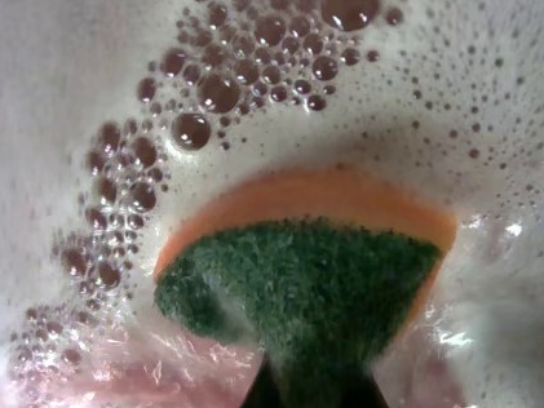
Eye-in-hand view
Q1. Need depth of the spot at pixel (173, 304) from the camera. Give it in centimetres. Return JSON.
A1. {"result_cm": 9.4}

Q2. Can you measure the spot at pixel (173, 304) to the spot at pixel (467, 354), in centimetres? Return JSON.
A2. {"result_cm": 6.6}

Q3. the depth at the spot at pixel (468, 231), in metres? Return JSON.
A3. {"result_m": 0.084}

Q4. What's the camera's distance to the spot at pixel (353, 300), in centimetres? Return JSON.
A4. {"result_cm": 7.9}

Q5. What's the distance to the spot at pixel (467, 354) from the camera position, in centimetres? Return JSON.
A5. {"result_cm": 9.0}

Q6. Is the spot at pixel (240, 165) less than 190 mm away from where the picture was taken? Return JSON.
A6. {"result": true}

